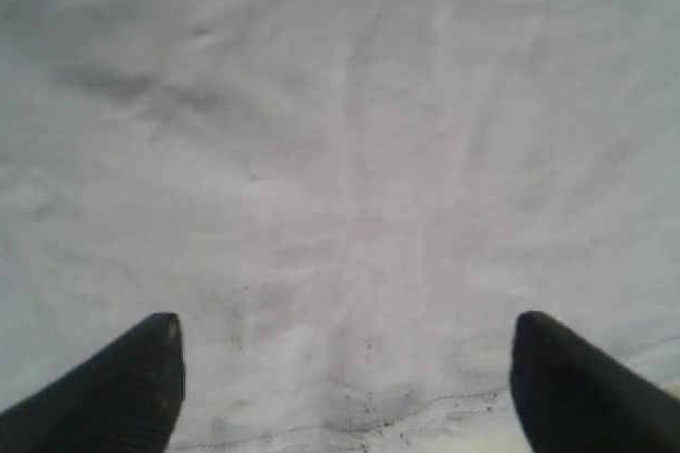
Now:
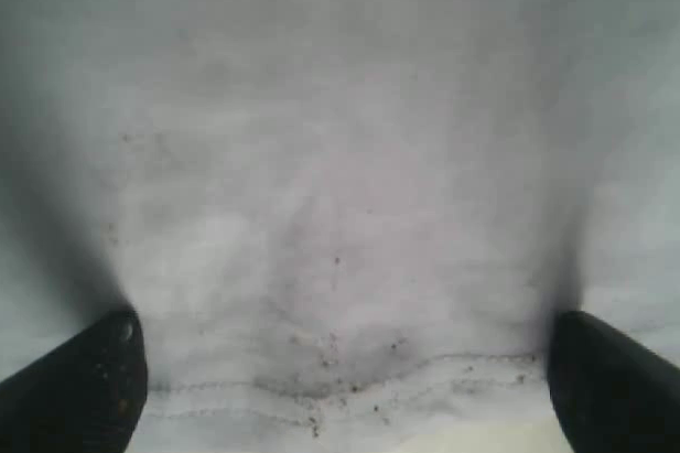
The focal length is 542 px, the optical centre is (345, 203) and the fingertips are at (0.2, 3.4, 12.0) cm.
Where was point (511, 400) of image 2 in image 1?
[484, 423]
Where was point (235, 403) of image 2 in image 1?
[313, 439]
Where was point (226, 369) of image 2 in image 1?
[306, 418]
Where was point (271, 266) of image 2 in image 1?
[329, 353]
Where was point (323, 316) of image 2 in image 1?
[363, 381]
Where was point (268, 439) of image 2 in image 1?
out of view
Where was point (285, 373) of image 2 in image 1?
[344, 417]
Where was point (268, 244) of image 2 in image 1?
[327, 340]
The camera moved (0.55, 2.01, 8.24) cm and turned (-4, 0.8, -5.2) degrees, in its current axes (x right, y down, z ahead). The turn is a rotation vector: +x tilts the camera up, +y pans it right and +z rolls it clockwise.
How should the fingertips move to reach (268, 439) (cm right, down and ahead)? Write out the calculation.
In image 1: out of view, so can't triangulate
Depth by eye ≈ 13.1 cm
Right of the camera = (x - centre x) × depth / focal length = (268 - 345) × 13.1 / 542 = -1.9 cm
Down from the camera = (y - centre y) × depth / focal length = (439 - 203) × 13.1 / 542 = 5.7 cm
Offset = (right, down, depth) - fingertips = (-1.9, 5.7, 13.1) - (0.2, 3.4, 12.0) = (-2.1, 2.3, 1.1) cm
Between the fingers? no
